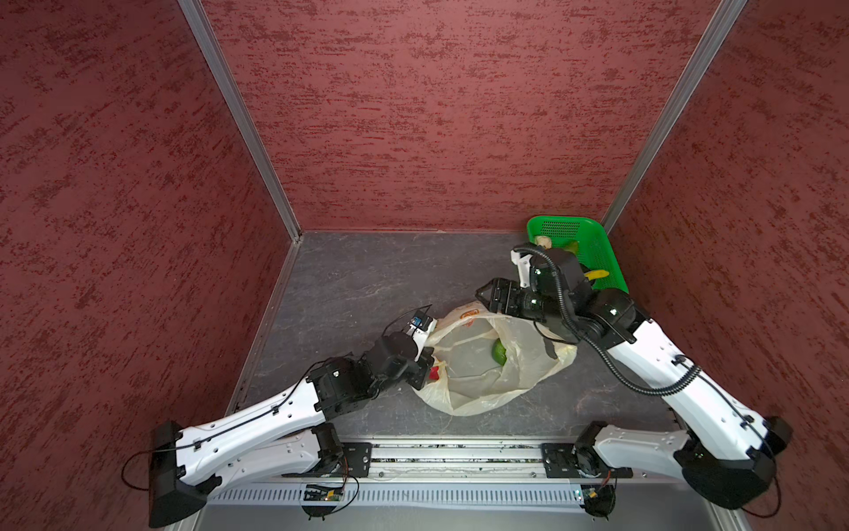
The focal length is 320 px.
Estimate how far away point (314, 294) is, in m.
1.056
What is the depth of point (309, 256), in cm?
116.9
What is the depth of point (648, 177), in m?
1.028
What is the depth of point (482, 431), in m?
0.800
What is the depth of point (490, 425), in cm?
81.1
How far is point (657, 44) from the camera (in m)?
0.787
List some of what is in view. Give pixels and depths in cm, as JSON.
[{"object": "perforated cable duct", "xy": [283, 495], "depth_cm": 71.2}, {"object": "aluminium base rail", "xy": [503, 460], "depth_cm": 76.6}]
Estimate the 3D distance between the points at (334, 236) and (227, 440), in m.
0.875
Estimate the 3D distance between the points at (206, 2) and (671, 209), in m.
1.292
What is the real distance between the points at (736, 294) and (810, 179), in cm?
26.3
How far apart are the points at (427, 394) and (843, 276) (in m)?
0.749
